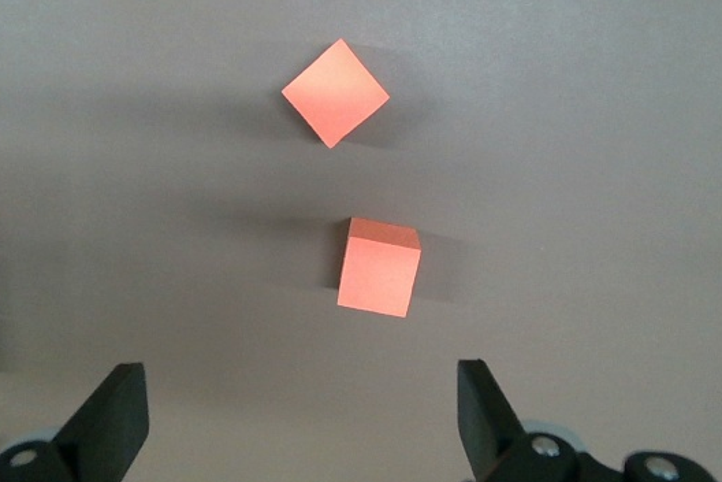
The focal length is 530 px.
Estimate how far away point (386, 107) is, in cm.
46.5
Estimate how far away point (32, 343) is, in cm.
53.5
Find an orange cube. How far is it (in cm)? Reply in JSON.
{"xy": [382, 259], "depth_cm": 43.2}
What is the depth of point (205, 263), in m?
0.506
